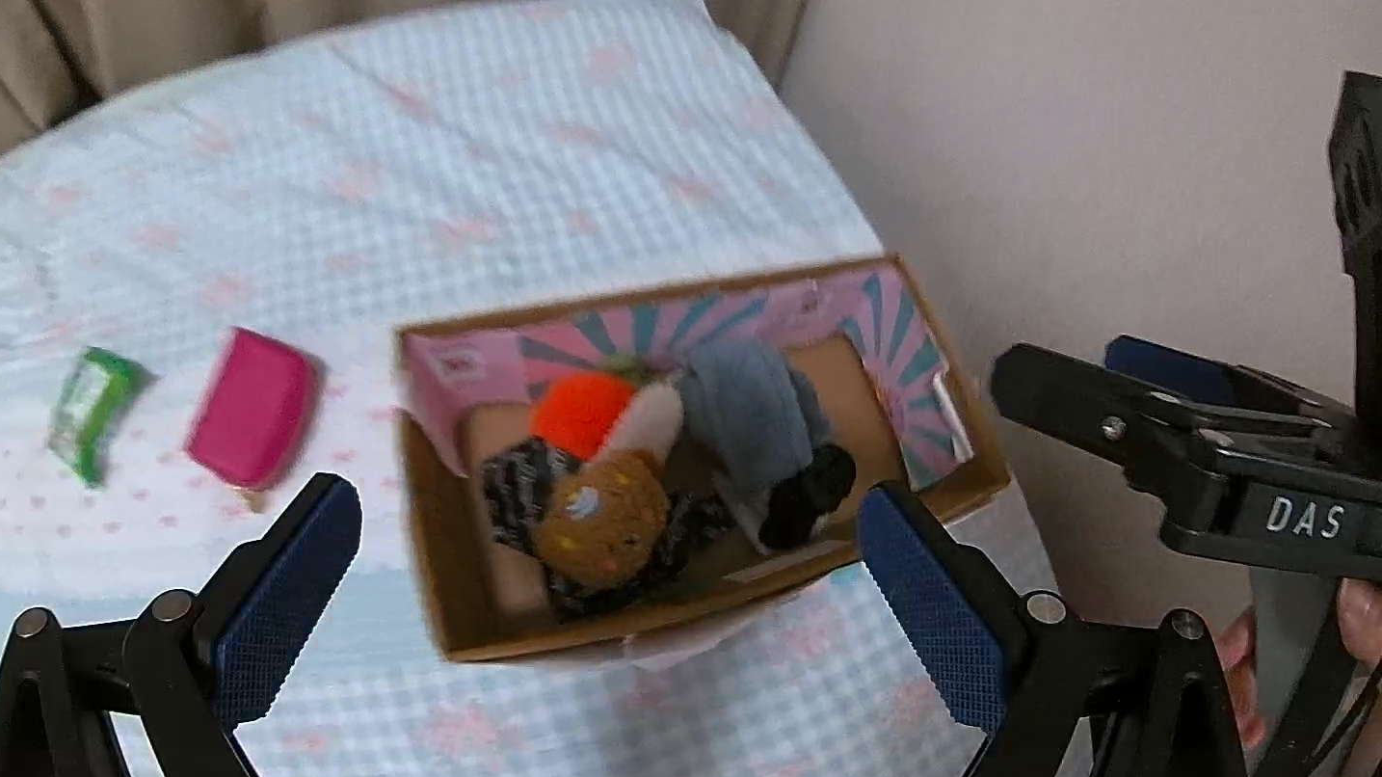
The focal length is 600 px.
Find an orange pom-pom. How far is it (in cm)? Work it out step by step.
Position in the image: (576, 401)
Opposite edges: (554, 448), (603, 372)
Apparent size = √((603 − 554)² + (448 − 372)²) = 90 px
True size ≈ 4.7 cm
Distance = focal length × true size / apparent size = 600 × 4.7 / 90 = 31.3 cm
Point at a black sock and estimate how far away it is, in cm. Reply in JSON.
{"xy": [810, 494], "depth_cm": 29.5}
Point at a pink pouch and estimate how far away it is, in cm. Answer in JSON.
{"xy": [255, 417], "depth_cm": 28.5}
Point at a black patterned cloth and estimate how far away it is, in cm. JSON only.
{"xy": [516, 483], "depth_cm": 29.6}
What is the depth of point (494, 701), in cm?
26.5
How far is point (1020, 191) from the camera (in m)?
0.44
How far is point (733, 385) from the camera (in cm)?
30.8
